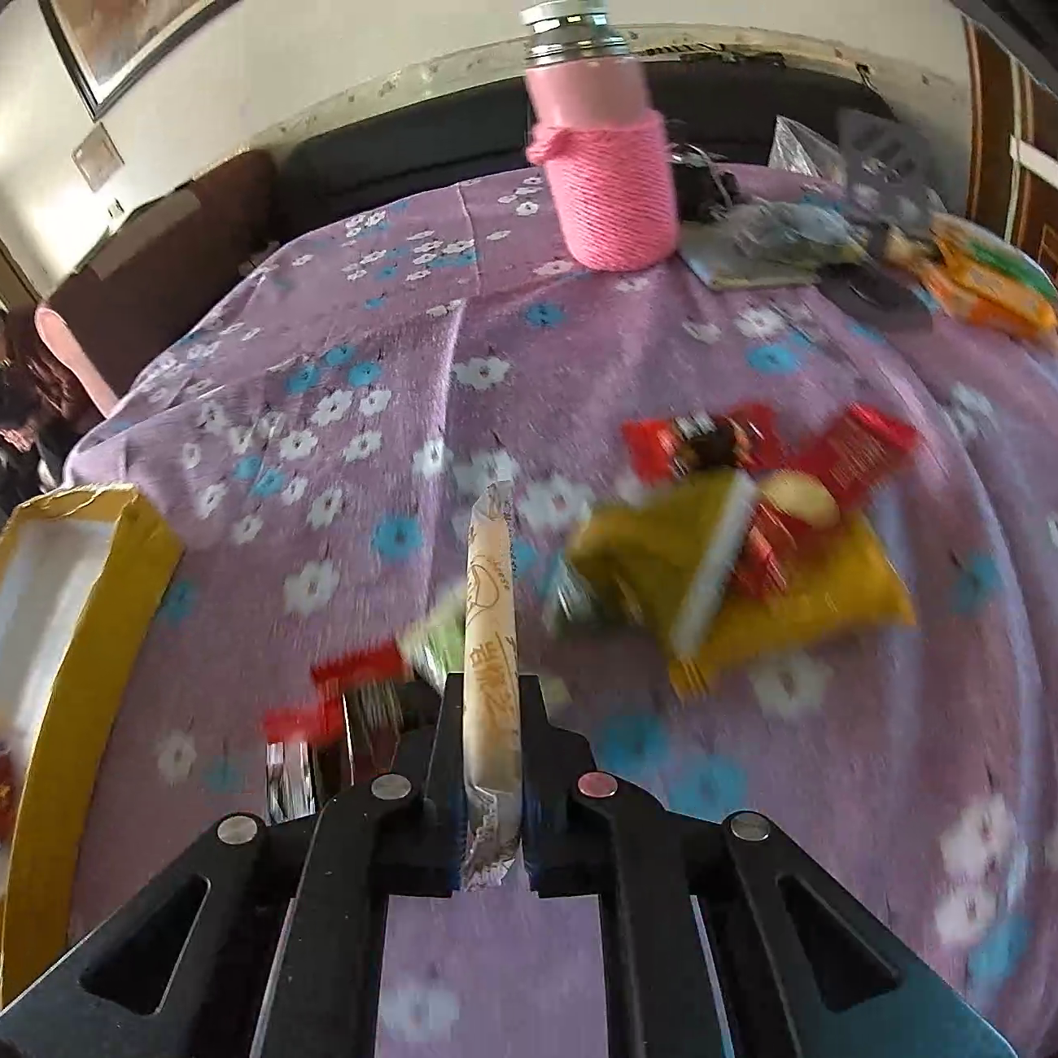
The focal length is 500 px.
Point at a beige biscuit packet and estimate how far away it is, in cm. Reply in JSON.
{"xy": [494, 780], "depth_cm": 8.4}
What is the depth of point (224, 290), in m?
1.238
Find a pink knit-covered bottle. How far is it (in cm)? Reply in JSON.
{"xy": [597, 145], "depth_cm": 20.0}
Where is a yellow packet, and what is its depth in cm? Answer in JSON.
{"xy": [846, 585], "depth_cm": 11.3}
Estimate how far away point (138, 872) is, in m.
0.145
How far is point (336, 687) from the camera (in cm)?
15.4
